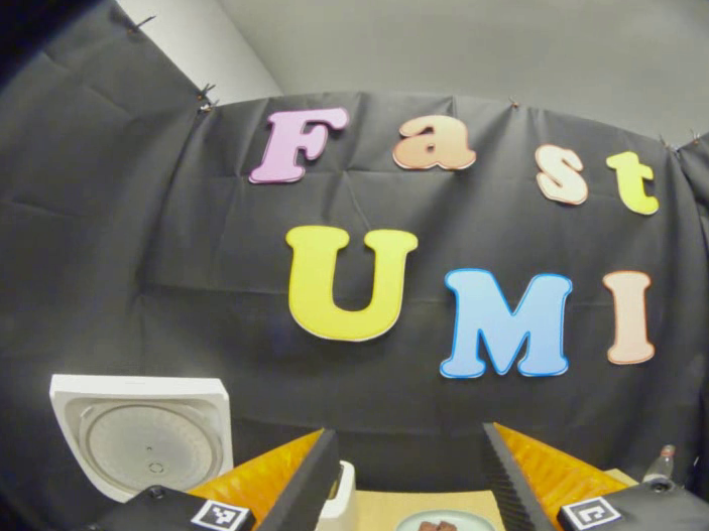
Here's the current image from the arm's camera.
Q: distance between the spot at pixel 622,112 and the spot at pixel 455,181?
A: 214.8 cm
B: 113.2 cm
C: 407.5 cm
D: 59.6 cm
A

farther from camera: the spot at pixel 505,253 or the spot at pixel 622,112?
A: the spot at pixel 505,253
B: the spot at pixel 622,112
B

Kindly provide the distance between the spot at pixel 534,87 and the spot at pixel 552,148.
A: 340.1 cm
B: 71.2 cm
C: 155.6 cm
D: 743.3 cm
C

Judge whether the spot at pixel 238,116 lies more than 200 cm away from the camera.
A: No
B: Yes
A

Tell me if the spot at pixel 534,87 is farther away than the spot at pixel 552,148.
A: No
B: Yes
B

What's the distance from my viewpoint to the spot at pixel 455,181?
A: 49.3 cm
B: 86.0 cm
B

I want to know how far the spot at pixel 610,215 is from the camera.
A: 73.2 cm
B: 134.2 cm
A

